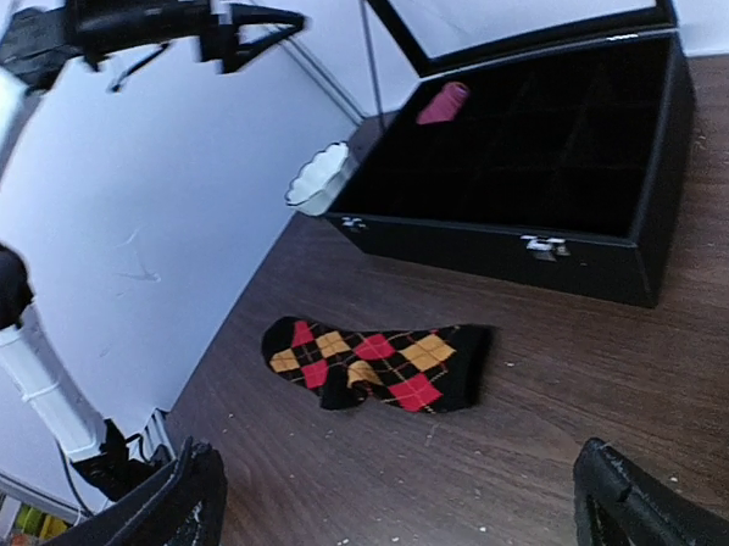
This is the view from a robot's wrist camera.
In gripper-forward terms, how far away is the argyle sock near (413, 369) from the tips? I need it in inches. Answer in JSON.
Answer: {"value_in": 8.5}
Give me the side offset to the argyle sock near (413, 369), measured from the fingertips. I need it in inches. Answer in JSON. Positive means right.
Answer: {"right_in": 0.7}
